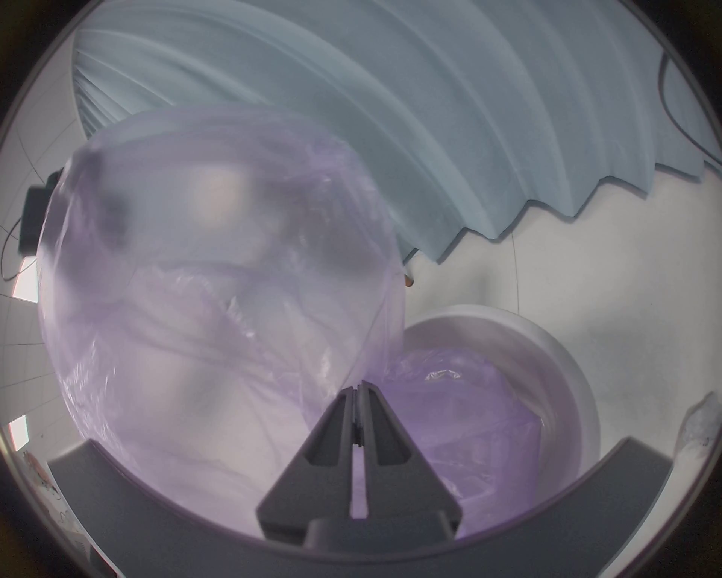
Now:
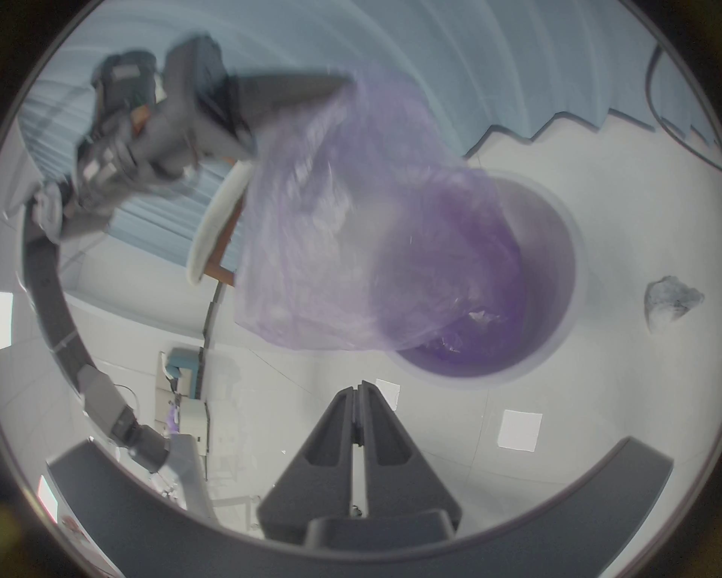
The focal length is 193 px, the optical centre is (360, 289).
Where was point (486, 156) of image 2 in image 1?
[521, 238]
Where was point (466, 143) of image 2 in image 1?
[498, 225]
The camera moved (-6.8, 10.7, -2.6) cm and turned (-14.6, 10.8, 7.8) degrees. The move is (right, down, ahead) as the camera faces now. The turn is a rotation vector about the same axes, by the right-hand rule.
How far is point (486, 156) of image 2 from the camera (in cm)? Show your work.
Same point in image 1: (521, 238)
Lens distortion: too large to triangulate
Depth ~ 40.3 cm
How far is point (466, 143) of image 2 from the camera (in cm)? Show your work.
Same point in image 1: (498, 225)
Lens distortion: too large to triangulate
Depth ~ 39.9 cm
